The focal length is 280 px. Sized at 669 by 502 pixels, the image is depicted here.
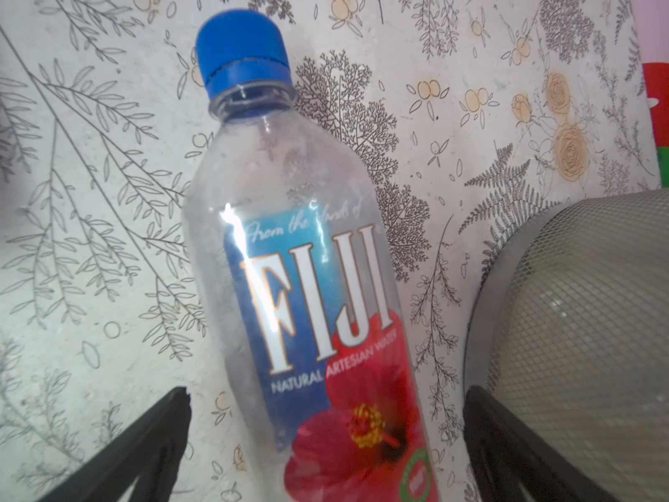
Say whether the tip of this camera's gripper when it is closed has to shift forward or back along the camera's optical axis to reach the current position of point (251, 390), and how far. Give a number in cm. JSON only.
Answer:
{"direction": "back", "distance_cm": 1.8}

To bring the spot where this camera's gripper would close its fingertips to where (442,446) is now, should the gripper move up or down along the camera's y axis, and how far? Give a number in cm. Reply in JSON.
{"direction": "down", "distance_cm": 6.4}

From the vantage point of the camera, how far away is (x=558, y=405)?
0.436 feet

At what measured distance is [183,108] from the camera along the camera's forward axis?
12.1 centimetres

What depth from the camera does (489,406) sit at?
0.085 meters

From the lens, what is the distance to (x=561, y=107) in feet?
0.694

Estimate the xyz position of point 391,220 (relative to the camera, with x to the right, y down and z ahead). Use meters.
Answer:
(0.032, -0.016, 0.161)

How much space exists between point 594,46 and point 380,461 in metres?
0.314

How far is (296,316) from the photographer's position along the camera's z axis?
0.242 ft

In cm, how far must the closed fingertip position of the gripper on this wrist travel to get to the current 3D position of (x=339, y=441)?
1.8

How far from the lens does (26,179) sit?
0.335 feet

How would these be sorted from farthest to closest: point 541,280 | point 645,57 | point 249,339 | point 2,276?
point 645,57
point 541,280
point 2,276
point 249,339

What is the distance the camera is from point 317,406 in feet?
0.250

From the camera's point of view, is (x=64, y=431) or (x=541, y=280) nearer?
(x=64, y=431)

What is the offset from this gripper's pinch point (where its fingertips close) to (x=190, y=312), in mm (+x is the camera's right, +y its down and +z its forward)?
(-62, -24, 28)

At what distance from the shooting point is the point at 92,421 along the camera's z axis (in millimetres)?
112

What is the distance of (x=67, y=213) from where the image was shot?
10.7cm

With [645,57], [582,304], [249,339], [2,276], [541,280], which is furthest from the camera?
[645,57]

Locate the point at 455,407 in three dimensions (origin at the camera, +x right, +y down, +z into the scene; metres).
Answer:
(0.077, 0.093, 0.182)

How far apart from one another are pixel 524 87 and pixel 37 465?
1.046 feet

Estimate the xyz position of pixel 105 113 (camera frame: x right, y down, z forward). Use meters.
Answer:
(-0.093, -0.052, 0.110)

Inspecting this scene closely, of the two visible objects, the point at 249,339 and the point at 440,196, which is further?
the point at 440,196

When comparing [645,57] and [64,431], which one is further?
[645,57]

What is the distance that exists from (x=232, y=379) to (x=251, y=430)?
15 millimetres

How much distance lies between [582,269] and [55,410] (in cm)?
24.4

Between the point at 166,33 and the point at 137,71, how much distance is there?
0.067 feet

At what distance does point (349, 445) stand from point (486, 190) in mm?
168
